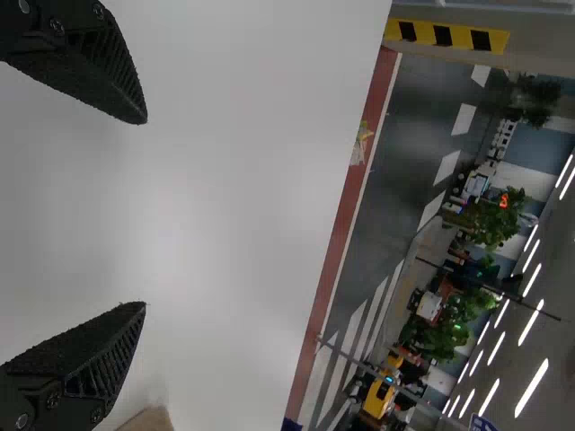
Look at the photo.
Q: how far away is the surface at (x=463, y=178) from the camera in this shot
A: 9.16 metres
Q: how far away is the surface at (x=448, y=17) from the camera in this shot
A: 1.77 metres
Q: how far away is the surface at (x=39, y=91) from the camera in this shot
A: 0.19 metres
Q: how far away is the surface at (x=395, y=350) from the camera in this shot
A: 8.62 metres
